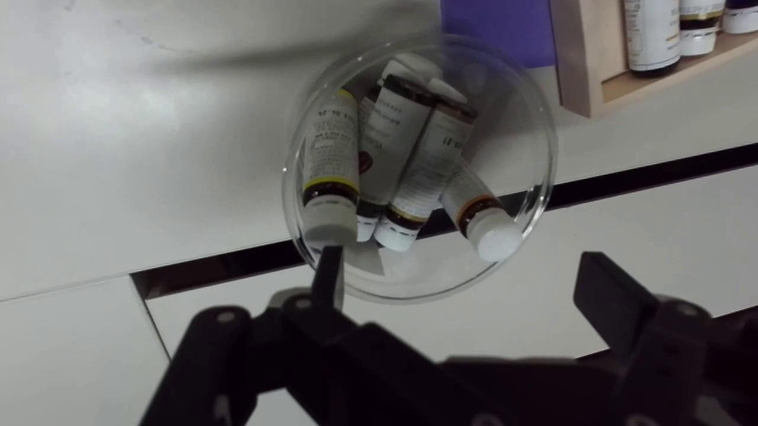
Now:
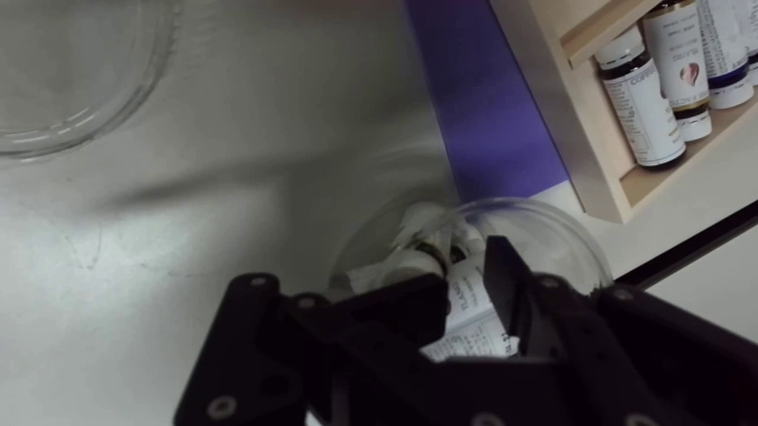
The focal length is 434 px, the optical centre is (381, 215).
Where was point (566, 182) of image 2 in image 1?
[552, 66]
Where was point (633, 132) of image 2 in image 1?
[633, 29]
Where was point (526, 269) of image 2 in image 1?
on the gripper
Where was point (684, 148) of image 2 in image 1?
[678, 59]
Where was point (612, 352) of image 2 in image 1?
on the gripper
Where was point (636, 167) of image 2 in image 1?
[626, 72]
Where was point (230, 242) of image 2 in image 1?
[206, 25]
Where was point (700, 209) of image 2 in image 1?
[676, 139]
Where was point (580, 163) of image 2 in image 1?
[569, 46]
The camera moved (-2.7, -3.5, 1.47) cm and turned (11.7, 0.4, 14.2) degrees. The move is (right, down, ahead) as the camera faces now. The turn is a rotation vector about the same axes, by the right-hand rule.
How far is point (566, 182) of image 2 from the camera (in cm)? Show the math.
Match in image 1: (552, 66)
Lens distortion: small
With the camera's turn undone = (552, 66) rotated by (-11.7, -0.4, -14.2) degrees = (510, 125)
Shift in y = 125 - 182 = -57 px
Pixels from centre = 125 - 215 = -90 px
Depth = (focal length * move down - pixels from centre * move ahead) / shift = (434 * (-3.5) - (-90) * 1.47) / (-57) = (-1519 - (-132.3)) / (-57) = -1386.7 / (-57) = 24.3 cm
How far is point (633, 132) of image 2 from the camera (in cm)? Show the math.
Match in image 1: (633, 29)
Lens distortion: small
With the camera's turn undone = (633, 29) rotated by (-11.7, -0.4, -14.2) degrees = (572, 76)
Shift in x = 572 - 633 = -61 px
Pixels from centre = 572 - 381 = 191 px
Depth = (focal length * move right - pixels from centre * move ahead) / shift = (434 * (-2.7) - 191 * 1.47) / (-61) = (-1171.8 - 280.77) / (-61) = -1452.57 / (-61) = 23.8 cm
